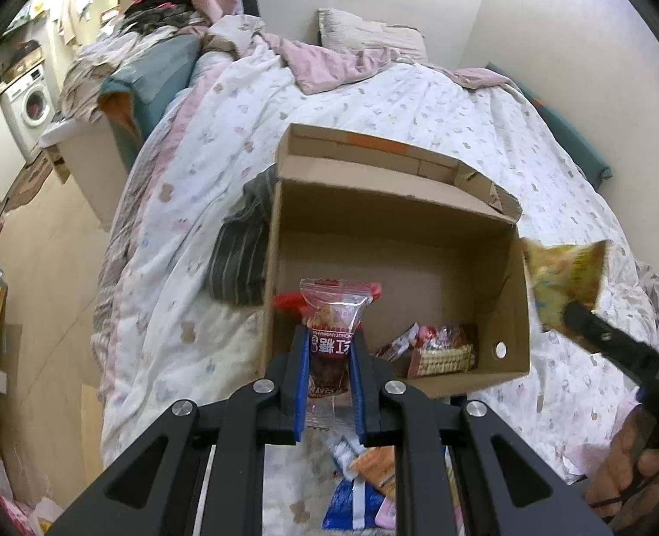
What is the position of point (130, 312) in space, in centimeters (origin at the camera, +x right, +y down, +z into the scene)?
(-24.5, 5.5, 26.1)

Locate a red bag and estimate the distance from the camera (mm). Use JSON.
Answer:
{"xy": [287, 301], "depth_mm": 251}

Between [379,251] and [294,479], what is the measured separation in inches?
11.04

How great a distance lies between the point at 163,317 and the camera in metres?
0.269

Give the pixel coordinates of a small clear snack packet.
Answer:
(332,328)

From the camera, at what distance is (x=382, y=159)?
1.277ft

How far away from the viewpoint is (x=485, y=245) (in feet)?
1.043

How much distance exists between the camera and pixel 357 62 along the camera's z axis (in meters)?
0.676

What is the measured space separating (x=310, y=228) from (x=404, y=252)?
0.411ft

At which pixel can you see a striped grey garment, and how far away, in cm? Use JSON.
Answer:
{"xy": [239, 254], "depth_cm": 28.9}

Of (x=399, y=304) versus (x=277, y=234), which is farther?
(x=399, y=304)

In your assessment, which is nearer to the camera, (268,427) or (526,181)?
(268,427)

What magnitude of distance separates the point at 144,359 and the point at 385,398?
30.2 centimetres

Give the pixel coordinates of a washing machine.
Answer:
(33, 104)

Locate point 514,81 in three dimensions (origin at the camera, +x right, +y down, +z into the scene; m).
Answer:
(0.939, -0.940, 0.854)

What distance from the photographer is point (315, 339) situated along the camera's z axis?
0.108 metres

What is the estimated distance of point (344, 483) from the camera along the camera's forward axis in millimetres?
173

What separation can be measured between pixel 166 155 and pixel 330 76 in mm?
554

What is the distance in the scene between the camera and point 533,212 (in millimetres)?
484

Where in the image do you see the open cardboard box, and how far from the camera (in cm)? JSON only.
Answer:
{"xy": [395, 198], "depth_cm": 24.1}

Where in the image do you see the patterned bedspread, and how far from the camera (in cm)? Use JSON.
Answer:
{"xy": [174, 268], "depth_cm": 29.8}

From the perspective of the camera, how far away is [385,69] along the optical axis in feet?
2.292

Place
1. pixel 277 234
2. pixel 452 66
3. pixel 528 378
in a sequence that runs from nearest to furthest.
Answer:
pixel 277 234 → pixel 528 378 → pixel 452 66
